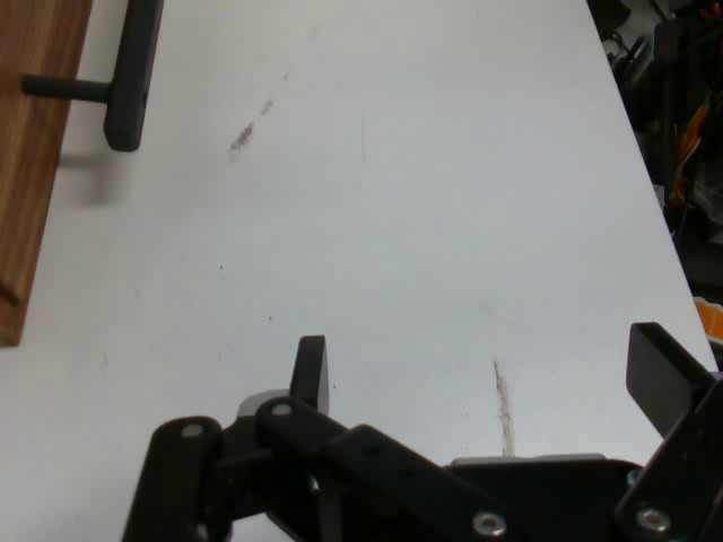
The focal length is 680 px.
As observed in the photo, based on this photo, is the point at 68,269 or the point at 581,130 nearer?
the point at 68,269

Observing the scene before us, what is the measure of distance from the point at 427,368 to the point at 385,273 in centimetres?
5.7

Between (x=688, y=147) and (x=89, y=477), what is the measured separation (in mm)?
649

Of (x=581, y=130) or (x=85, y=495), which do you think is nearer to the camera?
(x=85, y=495)

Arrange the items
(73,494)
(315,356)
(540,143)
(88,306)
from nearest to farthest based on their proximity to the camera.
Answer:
(315,356), (73,494), (88,306), (540,143)

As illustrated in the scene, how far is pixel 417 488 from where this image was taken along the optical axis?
102mm

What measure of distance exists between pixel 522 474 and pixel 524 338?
26.1 centimetres

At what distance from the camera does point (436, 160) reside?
1.330 feet

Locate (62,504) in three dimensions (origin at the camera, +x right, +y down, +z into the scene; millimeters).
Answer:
(-136, 107, 314)

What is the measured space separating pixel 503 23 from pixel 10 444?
14.79 inches

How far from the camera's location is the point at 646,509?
0.312 feet

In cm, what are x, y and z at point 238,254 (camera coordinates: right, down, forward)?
(-6.7, -0.8, 37.1)

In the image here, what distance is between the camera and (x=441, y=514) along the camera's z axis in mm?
96

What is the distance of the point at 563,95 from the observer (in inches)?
17.00

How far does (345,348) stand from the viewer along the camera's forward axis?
35.6 cm

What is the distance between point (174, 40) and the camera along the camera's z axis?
42.0 cm

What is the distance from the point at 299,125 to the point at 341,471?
0.32m

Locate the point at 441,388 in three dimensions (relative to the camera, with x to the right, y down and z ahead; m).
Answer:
(0.041, 0.062, 0.353)

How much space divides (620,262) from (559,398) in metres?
0.09

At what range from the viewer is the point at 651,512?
3.73 inches

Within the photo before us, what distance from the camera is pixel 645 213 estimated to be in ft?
1.32

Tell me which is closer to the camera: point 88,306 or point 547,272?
point 88,306

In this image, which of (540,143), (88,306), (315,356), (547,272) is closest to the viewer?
(315,356)
